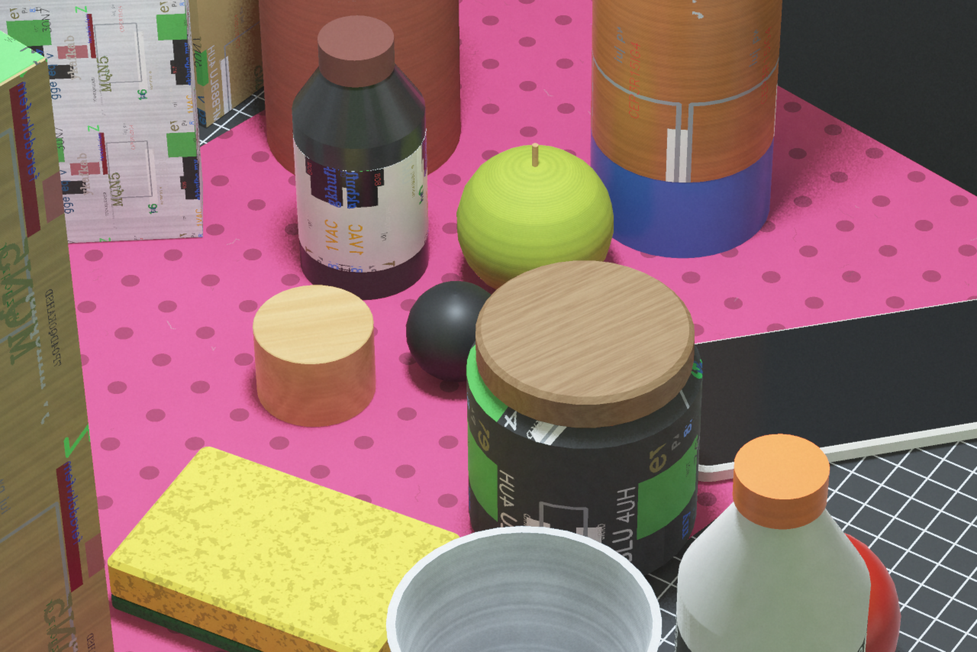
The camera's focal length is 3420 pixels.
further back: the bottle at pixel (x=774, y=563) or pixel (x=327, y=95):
Pixel (x=327, y=95)
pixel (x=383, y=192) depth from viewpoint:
4.5 feet
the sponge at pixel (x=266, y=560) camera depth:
4.1 feet
